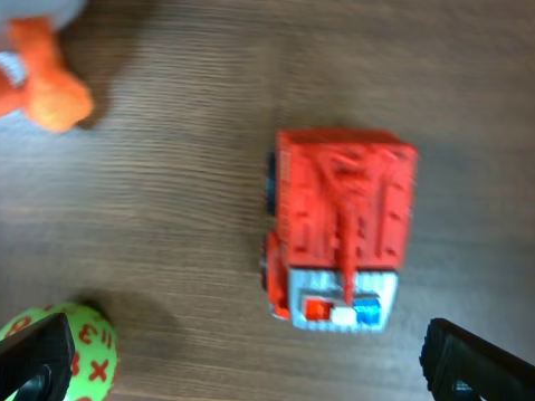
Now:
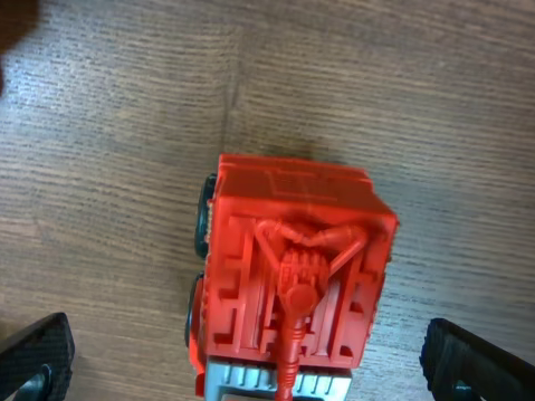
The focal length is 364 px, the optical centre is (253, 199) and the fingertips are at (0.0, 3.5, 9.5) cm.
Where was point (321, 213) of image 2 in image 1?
[360, 149]
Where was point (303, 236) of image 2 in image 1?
[351, 163]
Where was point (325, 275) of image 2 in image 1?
[369, 190]
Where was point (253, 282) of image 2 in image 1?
[318, 203]
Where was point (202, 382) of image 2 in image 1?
[286, 290]
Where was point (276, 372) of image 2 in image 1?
[341, 273]
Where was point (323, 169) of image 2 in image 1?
[357, 131]
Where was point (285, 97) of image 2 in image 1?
[321, 86]
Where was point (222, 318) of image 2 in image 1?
[299, 233]
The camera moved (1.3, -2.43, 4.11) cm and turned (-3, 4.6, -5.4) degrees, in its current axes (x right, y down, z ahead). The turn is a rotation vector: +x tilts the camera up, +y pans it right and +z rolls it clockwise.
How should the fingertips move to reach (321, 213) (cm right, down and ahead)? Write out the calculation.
Same point in image 1: (360, 149)
Lens distortion: small
With the camera's turn undone = (360, 149) rotated by (3, -4.6, 5.4) degrees = (335, 140)
Parallax in y = 140 - 213 = -73 px
Pixels from centre = 140 - 199 = -59 px
Depth = (focal length * move down - pixels from centre * move ahead) / parallax = (364 * (-2.43) - (-59) * 4.11) / (-73) = (-884.52 - (-242.49)) / (-73) = -642.03 / (-73) = 8.8 cm
Right of the camera = (x - centre x) * depth / focal length = (321 - 253) * 8.8 / 364 = 1.6 cm
Down from the camera = (y - centre y) * depth / focal length = (213 - 199) * 8.8 / 364 = 0.3 cm
Offset = (right, down, depth) - fingertips = (1.6, 0.3, 8.8) - (0.0, 3.5, 9.5) = (1.6, -3.2, -0.7) cm
Between the fingers? no
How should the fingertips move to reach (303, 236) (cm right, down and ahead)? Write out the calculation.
Same point in image 1: (351, 163)
Lens distortion: small
With the camera's turn undone = (351, 163) rotated by (3, -4.6, 5.4) degrees = (325, 152)
Parallax in y = 152 - 236 = -84 px
Pixels from centre = 152 - 199 = -47 px
Depth = (focal length * move down - pixels from centre * move ahead) / parallax = (364 * (-2.43) - (-47) * 4.11) / (-84) = (-884.52 - (-193.17)) / (-84) = -691.35 / (-84) = 8.2 cm
Right of the camera = (x - centre x) * depth / focal length = (303 - 253) * 8.2 / 364 = 1.1 cm
Down from the camera = (y - centre y) * depth / focal length = (236 - 199) * 8.2 / 364 = 0.8 cm
Offset = (right, down, depth) - fingertips = (1.1, 0.8, 8.2) - (0.0, 3.5, 9.5) = (1.1, -2.7, -1.3) cm
Between the fingers? no
